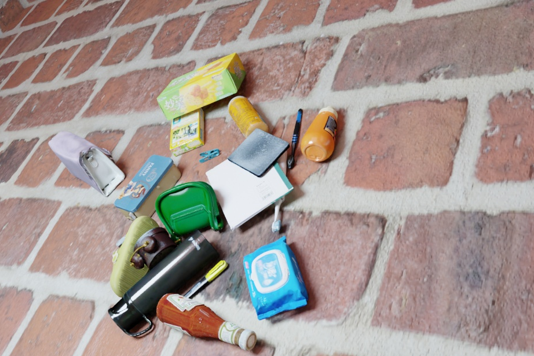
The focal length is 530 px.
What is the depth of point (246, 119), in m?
1.232
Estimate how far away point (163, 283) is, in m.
1.025
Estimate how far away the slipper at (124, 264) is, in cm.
114.9
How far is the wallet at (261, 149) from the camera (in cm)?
114.5
